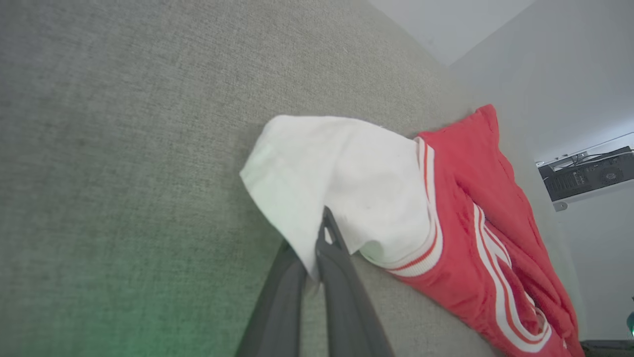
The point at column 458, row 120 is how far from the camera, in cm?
Roughly 27.2 cm from the viewpoint.
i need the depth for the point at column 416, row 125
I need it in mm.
Roughly 221 mm from the viewpoint.
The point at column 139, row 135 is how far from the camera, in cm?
I'd say 10.7 cm.
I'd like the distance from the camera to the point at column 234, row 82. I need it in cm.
The point at column 234, row 82 sits about 14.1 cm away.
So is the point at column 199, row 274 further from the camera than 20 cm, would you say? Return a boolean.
False
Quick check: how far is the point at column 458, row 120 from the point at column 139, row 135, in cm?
Looks like 29.4 cm.
